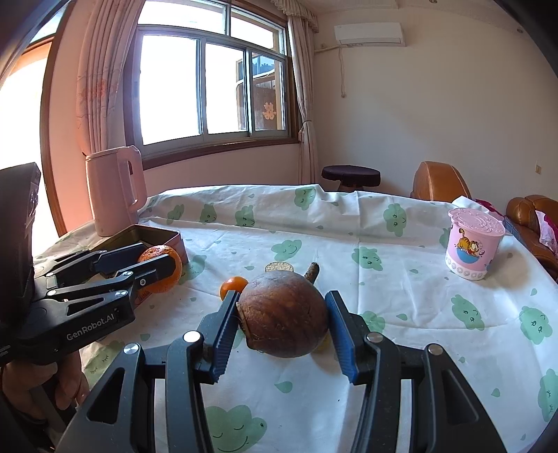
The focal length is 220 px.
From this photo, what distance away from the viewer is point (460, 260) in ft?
0.76

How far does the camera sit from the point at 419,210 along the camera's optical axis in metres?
0.33

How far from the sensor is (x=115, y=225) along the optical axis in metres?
0.42

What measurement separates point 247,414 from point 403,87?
2.62 m

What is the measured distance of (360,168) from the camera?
2.02 m

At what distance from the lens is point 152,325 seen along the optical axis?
192 millimetres

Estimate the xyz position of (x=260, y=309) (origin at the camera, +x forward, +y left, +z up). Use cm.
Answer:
(9.0, 0.9, -3.0)

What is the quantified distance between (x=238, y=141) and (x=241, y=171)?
0.27 metres

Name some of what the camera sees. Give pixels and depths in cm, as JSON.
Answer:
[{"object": "tin", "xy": [174, 239], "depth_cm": 27.8}, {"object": "brown round fruit", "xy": [284, 315], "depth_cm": 8.8}]

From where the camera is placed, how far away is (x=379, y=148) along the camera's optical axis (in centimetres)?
203.1

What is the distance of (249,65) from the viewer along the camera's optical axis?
1441mm

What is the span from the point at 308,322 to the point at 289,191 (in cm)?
35.6

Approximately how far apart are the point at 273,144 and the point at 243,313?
2057 mm

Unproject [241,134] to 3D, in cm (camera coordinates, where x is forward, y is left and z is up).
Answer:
(167.8, 34.5, 92.0)

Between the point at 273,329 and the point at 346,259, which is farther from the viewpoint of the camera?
the point at 346,259

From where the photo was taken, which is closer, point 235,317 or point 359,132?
point 235,317

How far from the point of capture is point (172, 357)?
60 mm

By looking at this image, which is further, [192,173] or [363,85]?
[363,85]
